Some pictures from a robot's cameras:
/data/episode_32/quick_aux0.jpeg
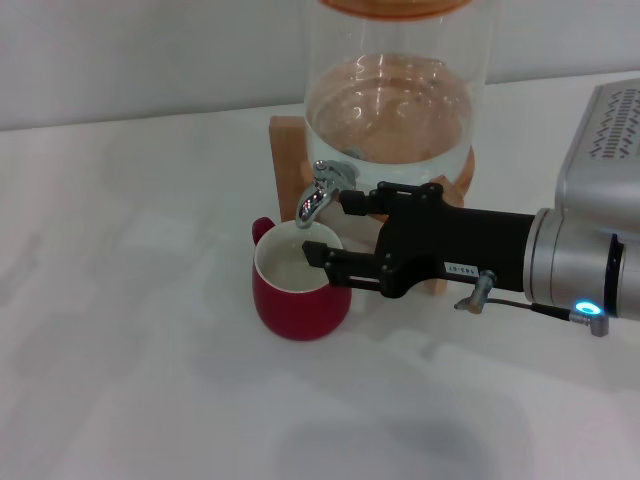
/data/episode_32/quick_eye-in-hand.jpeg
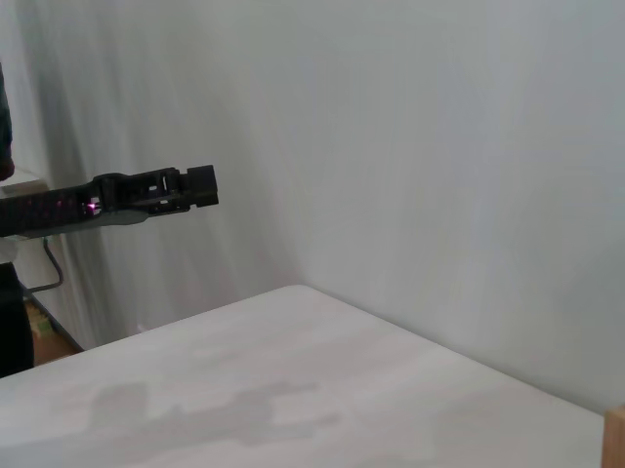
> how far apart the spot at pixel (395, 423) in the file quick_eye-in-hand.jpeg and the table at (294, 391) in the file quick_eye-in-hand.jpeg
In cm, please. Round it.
Roughly 11 cm
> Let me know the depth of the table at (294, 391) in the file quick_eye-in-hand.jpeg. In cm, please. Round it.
Roughly 57 cm
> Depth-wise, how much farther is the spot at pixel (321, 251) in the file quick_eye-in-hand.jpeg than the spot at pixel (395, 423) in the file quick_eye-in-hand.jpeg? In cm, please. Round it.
Roughly 24 cm
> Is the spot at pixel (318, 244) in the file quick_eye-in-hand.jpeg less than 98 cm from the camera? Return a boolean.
True
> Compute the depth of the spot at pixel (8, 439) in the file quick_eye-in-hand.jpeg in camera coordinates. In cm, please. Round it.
Roughly 55 cm
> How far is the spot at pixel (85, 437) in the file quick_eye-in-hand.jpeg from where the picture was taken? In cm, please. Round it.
Roughly 54 cm
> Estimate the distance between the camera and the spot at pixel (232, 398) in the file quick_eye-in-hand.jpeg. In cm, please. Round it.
Roughly 57 cm
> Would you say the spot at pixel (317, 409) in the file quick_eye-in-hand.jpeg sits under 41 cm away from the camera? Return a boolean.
False
